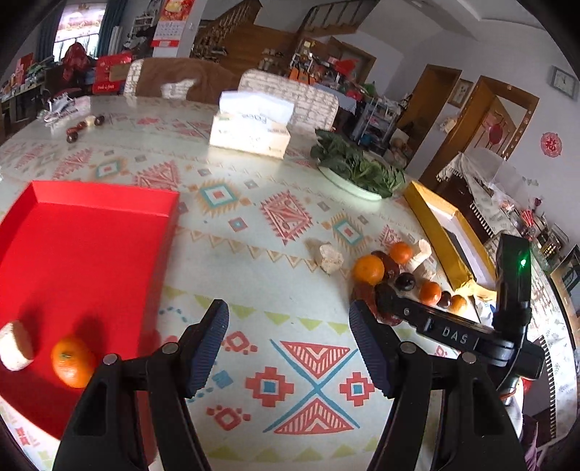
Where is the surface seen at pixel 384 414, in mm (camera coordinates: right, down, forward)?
(86, 155, 145)

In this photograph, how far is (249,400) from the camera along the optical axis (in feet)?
0.43

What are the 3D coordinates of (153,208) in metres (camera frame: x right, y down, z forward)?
(-0.144, -0.038, 0.202)

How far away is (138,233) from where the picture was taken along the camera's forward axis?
7.28 inches

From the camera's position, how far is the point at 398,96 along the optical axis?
10.339 feet

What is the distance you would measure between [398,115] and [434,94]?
0.85m

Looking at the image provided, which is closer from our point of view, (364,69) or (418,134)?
(418,134)

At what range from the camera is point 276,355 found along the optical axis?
16.3 cm

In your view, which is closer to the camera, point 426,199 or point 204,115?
point 204,115

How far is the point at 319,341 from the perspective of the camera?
18.3 centimetres

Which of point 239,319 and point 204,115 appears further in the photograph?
point 204,115

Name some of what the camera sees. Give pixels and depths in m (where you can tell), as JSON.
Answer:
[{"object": "pale round fruit", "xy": [15, 346]}, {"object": "tissue box", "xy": [250, 134], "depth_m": 0.342}, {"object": "red tray", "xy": [91, 232]}]

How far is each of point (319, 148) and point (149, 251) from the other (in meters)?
0.37

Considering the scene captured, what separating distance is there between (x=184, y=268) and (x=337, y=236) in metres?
0.20

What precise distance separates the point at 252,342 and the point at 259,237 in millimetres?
117

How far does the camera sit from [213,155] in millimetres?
331

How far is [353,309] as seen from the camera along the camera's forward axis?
10.6cm

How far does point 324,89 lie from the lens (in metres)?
2.23
